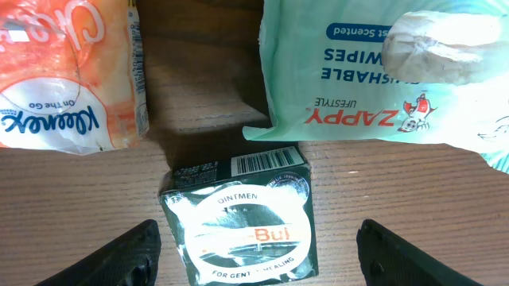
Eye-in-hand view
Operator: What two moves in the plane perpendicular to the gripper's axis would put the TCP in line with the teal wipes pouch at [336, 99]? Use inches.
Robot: right 1.1 inches / up 1.9 inches
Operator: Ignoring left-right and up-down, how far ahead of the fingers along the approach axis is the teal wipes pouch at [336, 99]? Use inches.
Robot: 0.5 inches
